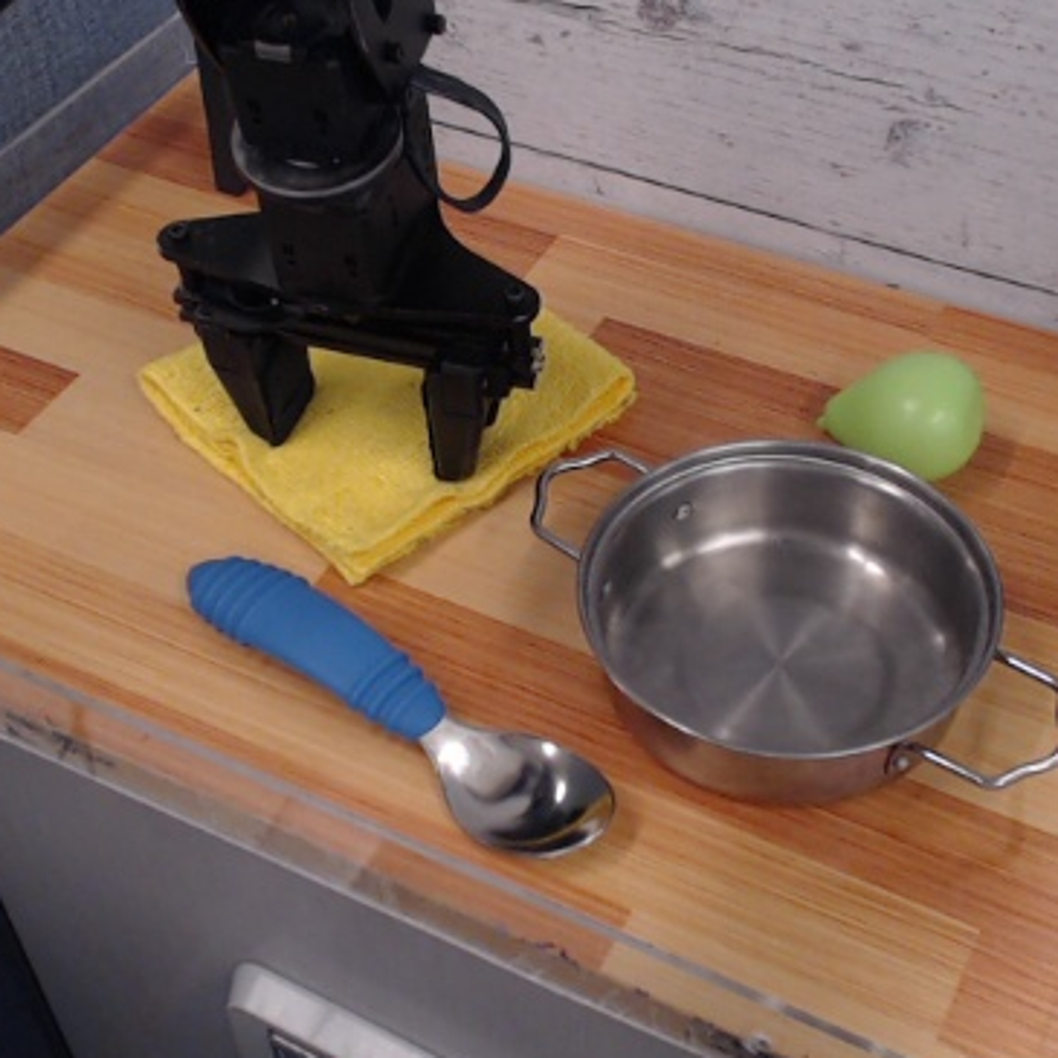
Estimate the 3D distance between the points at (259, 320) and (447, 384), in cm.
5.7
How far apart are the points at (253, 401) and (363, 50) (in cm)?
13.3
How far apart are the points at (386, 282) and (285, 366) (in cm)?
6.3
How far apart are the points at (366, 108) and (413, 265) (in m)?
0.054
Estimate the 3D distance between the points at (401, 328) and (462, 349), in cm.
2.0
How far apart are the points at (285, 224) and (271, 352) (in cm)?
6.2
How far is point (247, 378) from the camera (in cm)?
47.4
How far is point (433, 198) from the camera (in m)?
0.462
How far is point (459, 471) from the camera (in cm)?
48.2
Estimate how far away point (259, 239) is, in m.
0.456
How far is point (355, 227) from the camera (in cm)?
41.8
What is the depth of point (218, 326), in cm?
46.0
